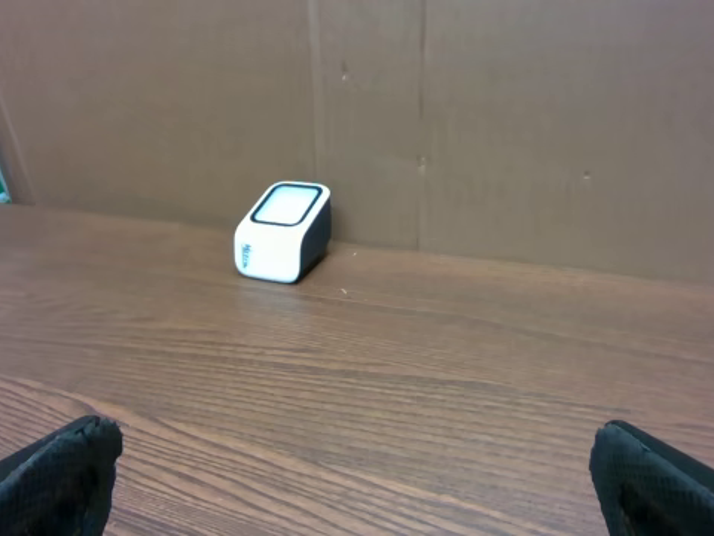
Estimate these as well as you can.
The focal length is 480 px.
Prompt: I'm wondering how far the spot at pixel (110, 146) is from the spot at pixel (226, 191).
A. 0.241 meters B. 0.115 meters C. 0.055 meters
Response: A

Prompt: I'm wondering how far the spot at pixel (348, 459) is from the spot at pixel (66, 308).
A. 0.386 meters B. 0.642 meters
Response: A

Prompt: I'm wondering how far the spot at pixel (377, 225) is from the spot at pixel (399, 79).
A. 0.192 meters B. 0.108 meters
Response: A

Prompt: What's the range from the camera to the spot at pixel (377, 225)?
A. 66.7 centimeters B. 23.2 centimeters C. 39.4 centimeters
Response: A

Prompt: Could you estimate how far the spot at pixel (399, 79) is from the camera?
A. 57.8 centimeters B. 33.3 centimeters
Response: A

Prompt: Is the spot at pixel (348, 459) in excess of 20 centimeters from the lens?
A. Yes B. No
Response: A

